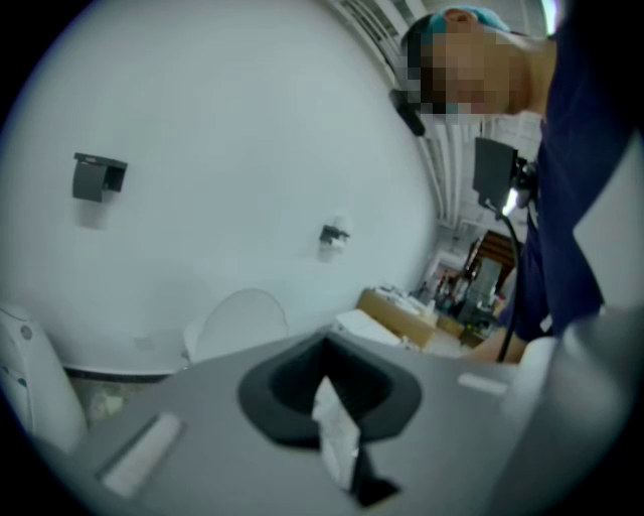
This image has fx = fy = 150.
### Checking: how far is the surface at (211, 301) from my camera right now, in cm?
roughly 59.9 cm

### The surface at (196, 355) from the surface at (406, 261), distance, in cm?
roughly 274.4 cm

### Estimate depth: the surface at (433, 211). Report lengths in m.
roughly 2.724 m

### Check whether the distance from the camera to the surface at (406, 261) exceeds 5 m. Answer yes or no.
no

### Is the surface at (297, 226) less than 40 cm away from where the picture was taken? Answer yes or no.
no

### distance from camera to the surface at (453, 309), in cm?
roughly 330.2 cm

